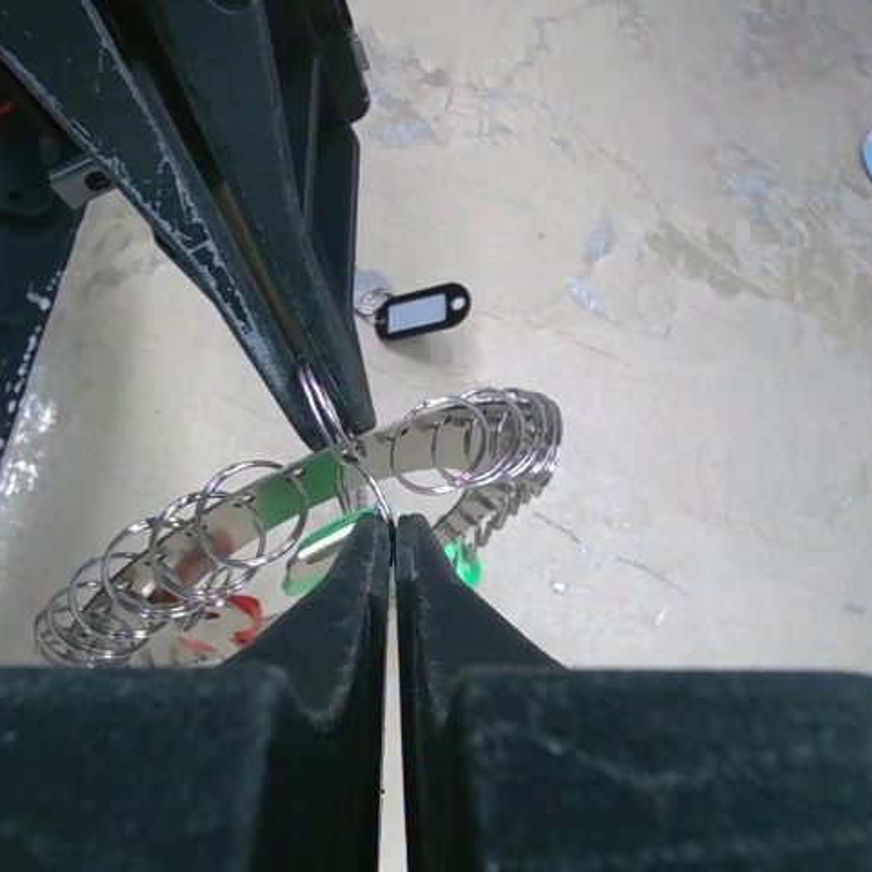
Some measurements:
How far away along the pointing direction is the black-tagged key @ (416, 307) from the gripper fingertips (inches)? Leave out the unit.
8
